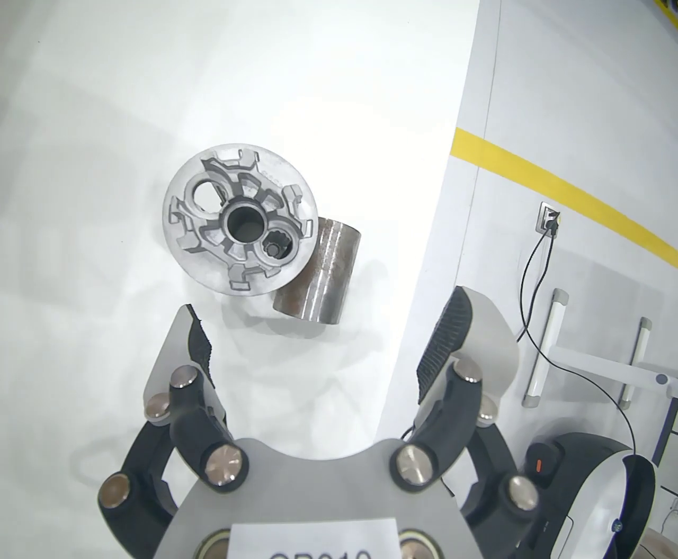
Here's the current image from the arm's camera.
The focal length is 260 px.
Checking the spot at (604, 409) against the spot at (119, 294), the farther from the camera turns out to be the spot at (604, 409).
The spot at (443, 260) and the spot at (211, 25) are 813 millimetres apart.
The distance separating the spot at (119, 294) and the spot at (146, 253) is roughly 27 millimetres.
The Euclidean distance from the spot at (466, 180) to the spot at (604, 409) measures 1243 millimetres.
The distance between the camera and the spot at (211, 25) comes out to 137 millimetres.
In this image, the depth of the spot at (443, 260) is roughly 820 millimetres.
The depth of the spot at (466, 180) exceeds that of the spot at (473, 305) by 745 millimetres.
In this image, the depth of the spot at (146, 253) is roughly 143 millimetres.
